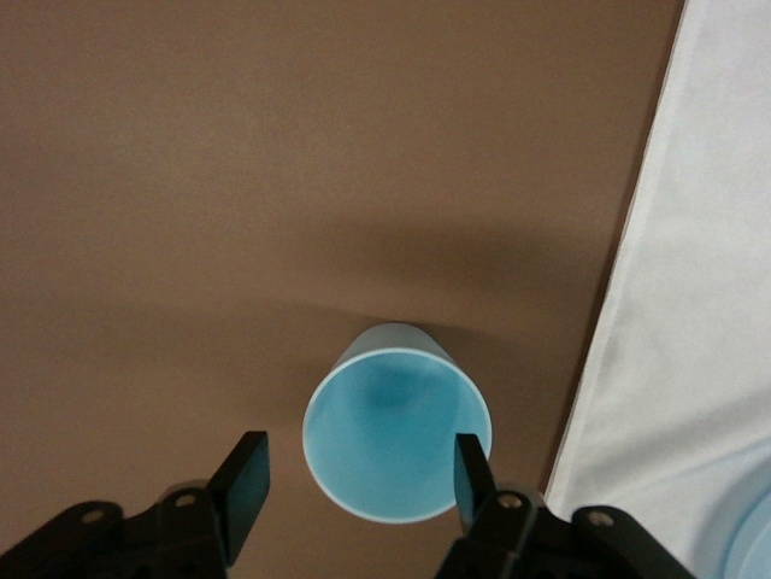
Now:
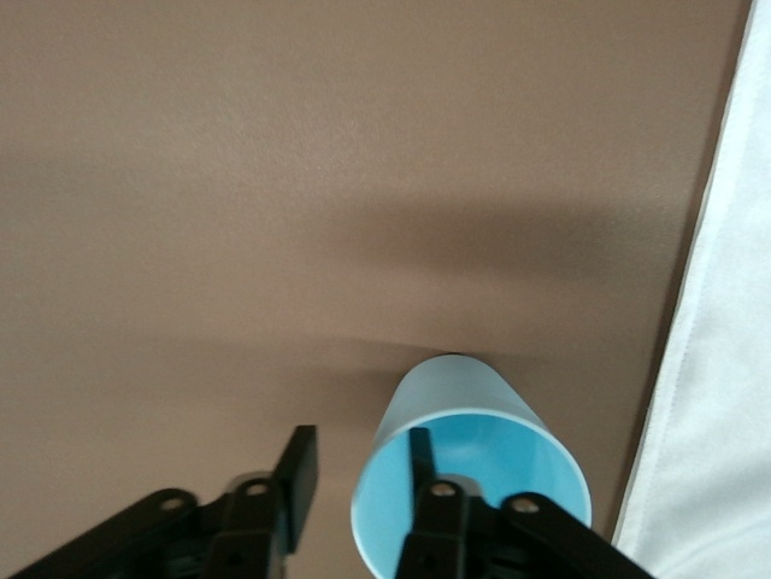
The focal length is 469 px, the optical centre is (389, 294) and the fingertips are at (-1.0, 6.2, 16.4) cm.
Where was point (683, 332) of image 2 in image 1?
[608, 319]
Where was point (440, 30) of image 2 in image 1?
[425, 58]
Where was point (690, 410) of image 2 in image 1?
[612, 384]
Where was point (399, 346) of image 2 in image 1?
[350, 315]
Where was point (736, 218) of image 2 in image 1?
[652, 229]
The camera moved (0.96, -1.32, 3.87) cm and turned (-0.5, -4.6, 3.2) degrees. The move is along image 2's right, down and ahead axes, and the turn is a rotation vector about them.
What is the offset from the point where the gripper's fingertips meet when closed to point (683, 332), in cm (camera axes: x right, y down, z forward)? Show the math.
Match in image 1: (608, 319)
Lens distortion: small
With the camera's turn undone = (608, 319) rotated by (0.5, 4.6, -3.2) degrees = (657, 302)
Disparity in y = 302 - 332 = -30 px
Pixels from centre = 302 - 294 = 8 px
Depth = (focal length · move down - pixels from centre · move ahead) / disparity = (469 · (-1.32) - 8 · 3.87) / (-30) = (-619.08 - 30.96) / (-30) = -650.04 / (-30) = 21.7 cm
Right of the camera ≈ 13.8 cm
Down from the camera ≈ 1.8 cm
From the fingertips = (right, down, depth) - fingertips = (13.8, 1.8, 21.7) - (-1.0, 6.2, 16.4) = (14.8, -4.4, 5.3) cm
If I closed now, would that point be between the fingertips? no
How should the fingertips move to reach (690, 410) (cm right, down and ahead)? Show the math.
Match in image 1: (612, 384)
Lens distortion: small
With the camera's turn undone = (612, 384) rotated by (0.5, 4.6, -3.2) degrees = (665, 369)
Disparity in y = 369 - 410 = -41 px
Pixels from centre = 369 - 294 = 75 px
Depth = (focal length · move down - pixels from centre · move ahead) / disparity = (469 · (-1.32) - 75 · 3.87) / (-41) = (-619.08 - 290.25) / (-41) = -909.33 / (-41) = 22.2 cm
Right of the camera ≈ 14.5 cm
Down from the camera ≈ 5.6 cm
From the fingertips = (right, down, depth) - fingertips = (14.5, 5.6, 22.2) - (-1.0, 6.2, 16.4) = (15.5, -0.6, 5.8) cm
If I closed now, would that point be between the fingertips? no
